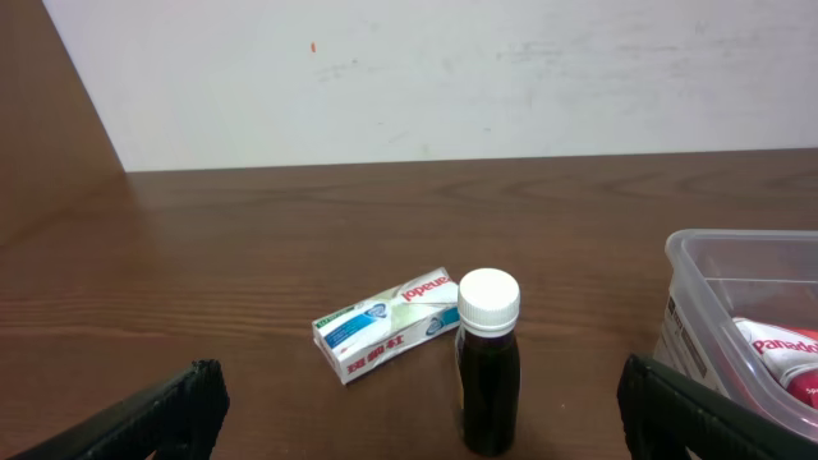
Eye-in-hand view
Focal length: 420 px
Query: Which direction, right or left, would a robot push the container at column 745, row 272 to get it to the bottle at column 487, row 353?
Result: left
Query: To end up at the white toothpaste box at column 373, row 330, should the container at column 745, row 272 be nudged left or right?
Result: left
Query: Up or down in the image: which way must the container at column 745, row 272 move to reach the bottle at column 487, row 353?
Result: down
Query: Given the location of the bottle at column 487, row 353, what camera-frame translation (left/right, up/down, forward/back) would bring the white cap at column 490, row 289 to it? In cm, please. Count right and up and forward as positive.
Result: -0.1, -3.1, +0.3
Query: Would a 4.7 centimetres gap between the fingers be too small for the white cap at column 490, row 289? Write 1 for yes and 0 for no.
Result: 0
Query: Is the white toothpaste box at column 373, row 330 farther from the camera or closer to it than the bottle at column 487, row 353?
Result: farther
